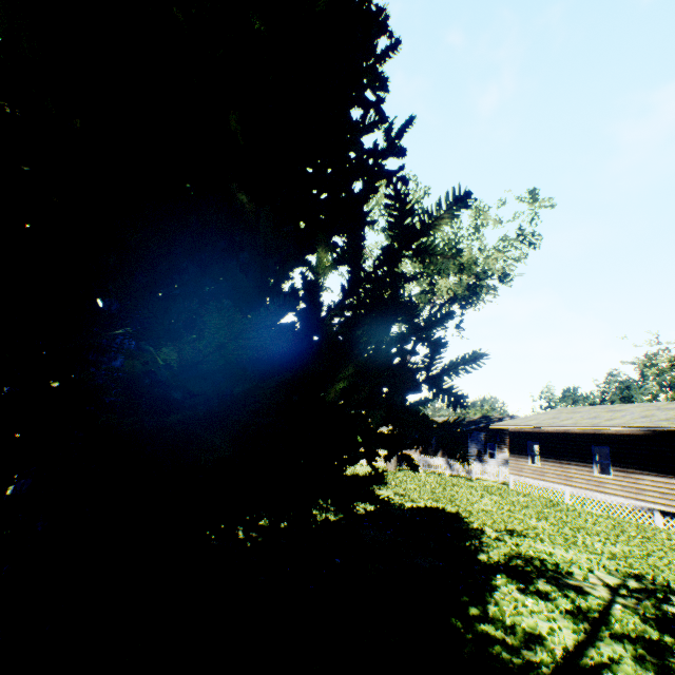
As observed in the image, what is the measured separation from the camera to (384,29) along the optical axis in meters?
3.13

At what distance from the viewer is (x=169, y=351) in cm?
146

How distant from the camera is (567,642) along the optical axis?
4441 millimetres

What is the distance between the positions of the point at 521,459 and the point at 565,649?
76.0ft

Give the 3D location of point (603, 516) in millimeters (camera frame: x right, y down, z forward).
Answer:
(12921, 8674, 16375)

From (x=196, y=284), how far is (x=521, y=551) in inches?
395

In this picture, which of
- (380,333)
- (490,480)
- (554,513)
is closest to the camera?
(380,333)

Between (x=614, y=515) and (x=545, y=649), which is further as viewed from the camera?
(x=614, y=515)

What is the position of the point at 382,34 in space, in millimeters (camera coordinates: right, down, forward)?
(437, -2953, 3287)

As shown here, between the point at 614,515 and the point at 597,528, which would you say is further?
the point at 614,515

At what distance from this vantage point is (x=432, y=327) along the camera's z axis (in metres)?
1.58

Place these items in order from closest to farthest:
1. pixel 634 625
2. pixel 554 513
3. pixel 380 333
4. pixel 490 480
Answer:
pixel 380 333
pixel 634 625
pixel 554 513
pixel 490 480

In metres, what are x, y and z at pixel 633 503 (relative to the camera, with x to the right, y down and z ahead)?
(14.61, 8.21, 16.67)

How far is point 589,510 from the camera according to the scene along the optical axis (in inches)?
681

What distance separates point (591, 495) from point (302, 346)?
78.9 feet

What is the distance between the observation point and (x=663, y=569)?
8.75 m

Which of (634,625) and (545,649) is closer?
(545,649)

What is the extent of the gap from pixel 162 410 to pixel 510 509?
56.4 ft

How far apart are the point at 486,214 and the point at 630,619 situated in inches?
931

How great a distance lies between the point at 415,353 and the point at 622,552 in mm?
13062

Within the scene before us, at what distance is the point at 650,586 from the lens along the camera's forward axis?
7.31 meters

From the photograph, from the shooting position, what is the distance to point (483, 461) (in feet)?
111

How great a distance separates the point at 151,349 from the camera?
1471 millimetres
